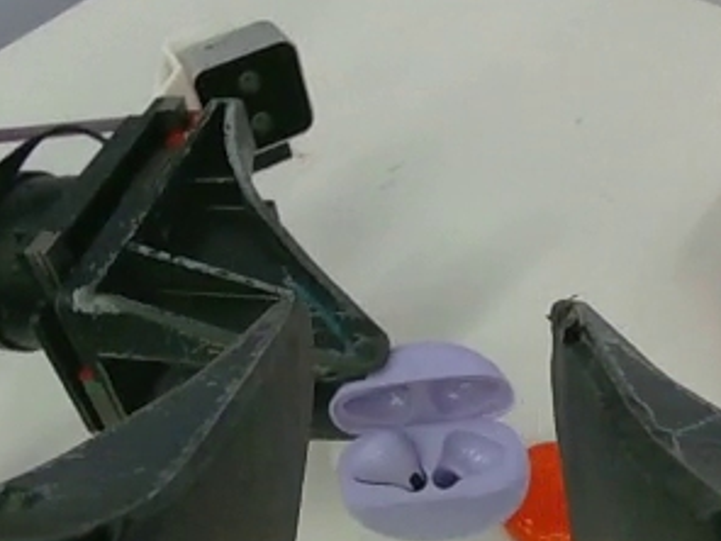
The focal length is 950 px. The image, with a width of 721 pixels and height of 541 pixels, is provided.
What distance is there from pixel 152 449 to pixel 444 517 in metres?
0.164

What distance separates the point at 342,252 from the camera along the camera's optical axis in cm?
52.0

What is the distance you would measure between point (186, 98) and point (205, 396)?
0.808ft

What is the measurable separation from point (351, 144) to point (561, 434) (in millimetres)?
455

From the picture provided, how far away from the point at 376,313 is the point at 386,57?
0.213 meters

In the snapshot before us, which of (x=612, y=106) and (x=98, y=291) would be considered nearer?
(x=98, y=291)

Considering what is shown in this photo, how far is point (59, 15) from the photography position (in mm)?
726

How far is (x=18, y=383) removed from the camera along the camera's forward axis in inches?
19.71

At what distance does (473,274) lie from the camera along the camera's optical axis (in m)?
0.494

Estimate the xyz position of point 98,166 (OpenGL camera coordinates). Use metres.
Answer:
(-0.078, 0.031, -0.291)

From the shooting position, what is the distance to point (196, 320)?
251 mm

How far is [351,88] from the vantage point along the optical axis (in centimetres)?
61.0

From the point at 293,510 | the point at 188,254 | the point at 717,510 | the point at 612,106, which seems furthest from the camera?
the point at 612,106

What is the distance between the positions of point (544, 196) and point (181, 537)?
46.6cm

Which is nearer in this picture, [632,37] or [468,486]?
[468,486]

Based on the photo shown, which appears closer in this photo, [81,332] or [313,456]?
[81,332]

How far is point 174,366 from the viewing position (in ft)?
0.914

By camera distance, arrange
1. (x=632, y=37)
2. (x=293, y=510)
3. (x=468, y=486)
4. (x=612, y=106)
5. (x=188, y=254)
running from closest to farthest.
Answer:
(x=293, y=510) → (x=468, y=486) → (x=188, y=254) → (x=612, y=106) → (x=632, y=37)

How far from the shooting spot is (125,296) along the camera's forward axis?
26.4cm

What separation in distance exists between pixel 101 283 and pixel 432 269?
0.266 meters

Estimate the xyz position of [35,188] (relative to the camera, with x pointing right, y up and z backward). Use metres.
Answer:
(-0.101, 0.026, -0.305)

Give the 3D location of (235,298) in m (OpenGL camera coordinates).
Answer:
(-0.034, -0.007, -0.267)

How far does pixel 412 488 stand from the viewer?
244 mm
